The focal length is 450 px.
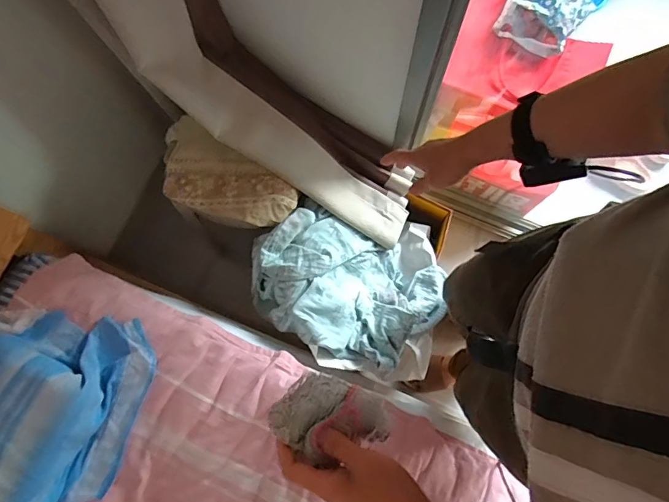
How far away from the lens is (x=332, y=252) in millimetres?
1007

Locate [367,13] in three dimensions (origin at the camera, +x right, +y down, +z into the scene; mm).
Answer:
(60, -431, 813)

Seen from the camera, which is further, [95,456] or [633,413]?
[95,456]

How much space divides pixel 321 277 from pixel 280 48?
0.49m

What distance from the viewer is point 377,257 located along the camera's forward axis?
3.609 ft

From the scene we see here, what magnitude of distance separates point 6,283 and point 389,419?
813 millimetres

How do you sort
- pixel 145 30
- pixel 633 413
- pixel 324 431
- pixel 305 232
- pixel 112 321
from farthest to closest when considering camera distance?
pixel 305 232 → pixel 112 321 → pixel 145 30 → pixel 324 431 → pixel 633 413

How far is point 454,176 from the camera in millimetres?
566

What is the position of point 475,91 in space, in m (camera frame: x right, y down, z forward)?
(0.414, -0.468, 1.314)

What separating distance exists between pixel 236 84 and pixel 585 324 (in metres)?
0.79

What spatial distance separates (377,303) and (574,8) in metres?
1.11

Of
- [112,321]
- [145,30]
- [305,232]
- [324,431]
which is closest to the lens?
[324,431]

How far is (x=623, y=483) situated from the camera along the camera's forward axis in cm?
22.7

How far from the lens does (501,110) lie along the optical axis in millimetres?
1358

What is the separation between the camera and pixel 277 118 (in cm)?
94.2

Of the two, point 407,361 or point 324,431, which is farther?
point 407,361

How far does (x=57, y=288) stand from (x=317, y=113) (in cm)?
66.3

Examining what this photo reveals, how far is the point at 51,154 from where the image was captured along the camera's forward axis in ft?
3.46

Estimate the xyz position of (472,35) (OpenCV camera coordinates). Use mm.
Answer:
(398, -620, 1285)

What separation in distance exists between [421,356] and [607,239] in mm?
766

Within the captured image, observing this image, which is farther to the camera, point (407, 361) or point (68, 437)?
point (407, 361)

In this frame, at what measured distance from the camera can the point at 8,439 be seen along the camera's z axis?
0.74 m

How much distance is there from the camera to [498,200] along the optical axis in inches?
52.65
